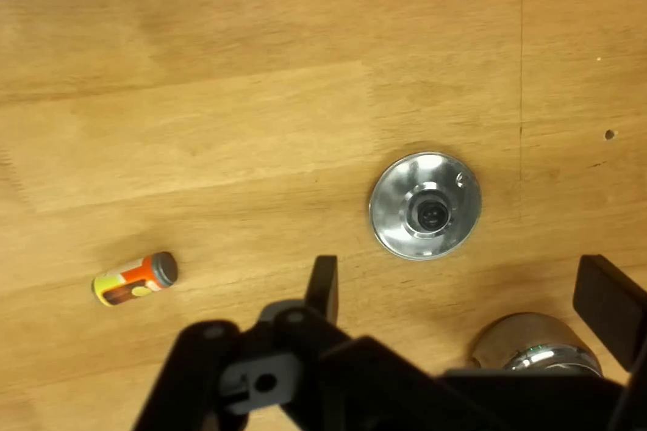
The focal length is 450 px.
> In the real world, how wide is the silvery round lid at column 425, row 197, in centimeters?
9.6cm.
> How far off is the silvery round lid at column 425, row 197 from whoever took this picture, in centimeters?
37.3cm.
